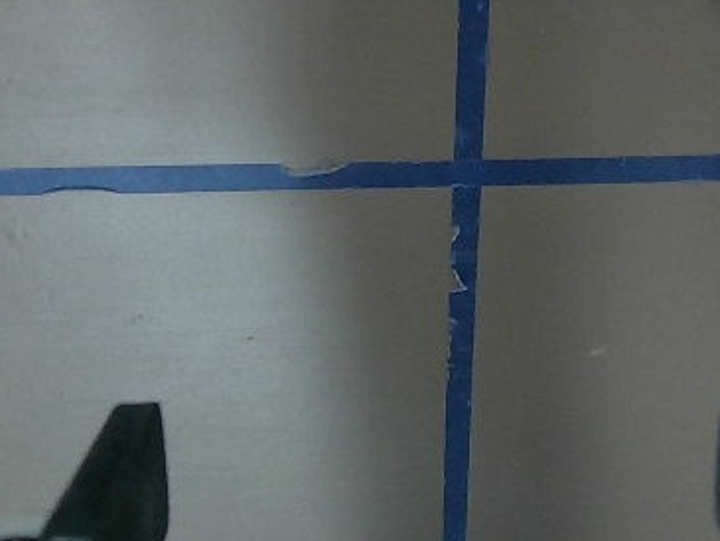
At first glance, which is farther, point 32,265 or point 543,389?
point 543,389

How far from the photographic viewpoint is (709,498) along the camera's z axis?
382 mm

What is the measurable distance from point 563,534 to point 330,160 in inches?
7.44

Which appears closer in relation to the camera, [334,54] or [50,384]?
[334,54]

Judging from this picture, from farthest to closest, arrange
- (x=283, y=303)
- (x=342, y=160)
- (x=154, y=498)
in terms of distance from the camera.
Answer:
(x=283, y=303), (x=342, y=160), (x=154, y=498)

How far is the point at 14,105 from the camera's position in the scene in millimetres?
304

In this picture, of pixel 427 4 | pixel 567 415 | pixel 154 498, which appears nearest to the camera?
pixel 154 498

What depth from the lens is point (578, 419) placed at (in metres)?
0.364

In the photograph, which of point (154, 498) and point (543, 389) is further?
point (543, 389)

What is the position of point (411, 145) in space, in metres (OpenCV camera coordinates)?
(0.017, -0.043, 0.312)

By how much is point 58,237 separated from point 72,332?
0.038 m

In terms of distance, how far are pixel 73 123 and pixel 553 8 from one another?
163 mm

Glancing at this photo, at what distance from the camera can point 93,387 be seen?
13.89 inches

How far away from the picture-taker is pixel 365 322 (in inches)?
13.48

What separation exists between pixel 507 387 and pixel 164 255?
0.453ft

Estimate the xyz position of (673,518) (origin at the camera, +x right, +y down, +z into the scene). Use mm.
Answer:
(129, 102, 386)

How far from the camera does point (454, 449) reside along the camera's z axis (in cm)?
36.9

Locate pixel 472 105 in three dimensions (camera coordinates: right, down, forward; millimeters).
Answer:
(38, -55, 306)

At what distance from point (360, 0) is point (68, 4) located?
9.3cm

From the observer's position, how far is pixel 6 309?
0.337 m

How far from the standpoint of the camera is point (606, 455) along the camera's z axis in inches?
14.62

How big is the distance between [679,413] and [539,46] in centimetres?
15.9

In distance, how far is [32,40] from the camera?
0.294 m
